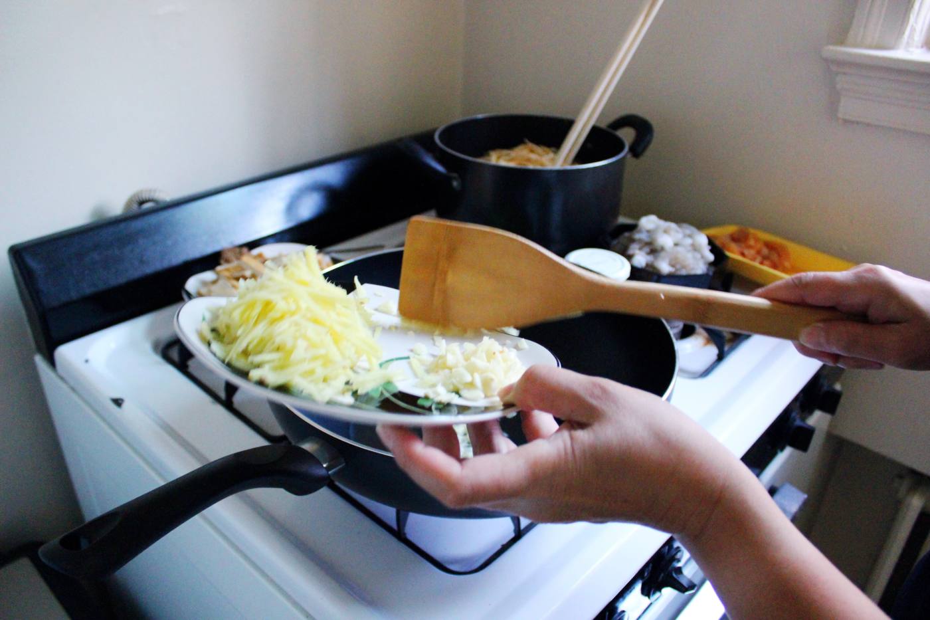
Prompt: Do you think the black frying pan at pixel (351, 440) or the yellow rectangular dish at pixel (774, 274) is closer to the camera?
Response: black frying pan

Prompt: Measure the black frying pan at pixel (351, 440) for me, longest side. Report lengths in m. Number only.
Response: 0.396

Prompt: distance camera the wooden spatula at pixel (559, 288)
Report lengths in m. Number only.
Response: 0.552

